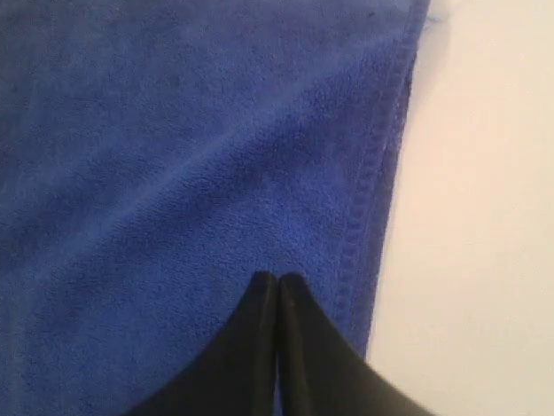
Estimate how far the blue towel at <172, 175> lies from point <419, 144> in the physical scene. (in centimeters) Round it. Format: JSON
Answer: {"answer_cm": 9}
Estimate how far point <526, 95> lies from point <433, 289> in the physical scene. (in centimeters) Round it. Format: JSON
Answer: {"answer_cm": 7}
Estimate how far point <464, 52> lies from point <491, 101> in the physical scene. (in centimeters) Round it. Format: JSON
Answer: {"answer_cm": 2}
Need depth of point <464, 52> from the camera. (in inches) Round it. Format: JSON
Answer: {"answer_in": 6}
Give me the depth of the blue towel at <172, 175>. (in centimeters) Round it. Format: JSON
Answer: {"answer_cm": 17}
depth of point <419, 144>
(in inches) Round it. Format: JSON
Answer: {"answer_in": 6}
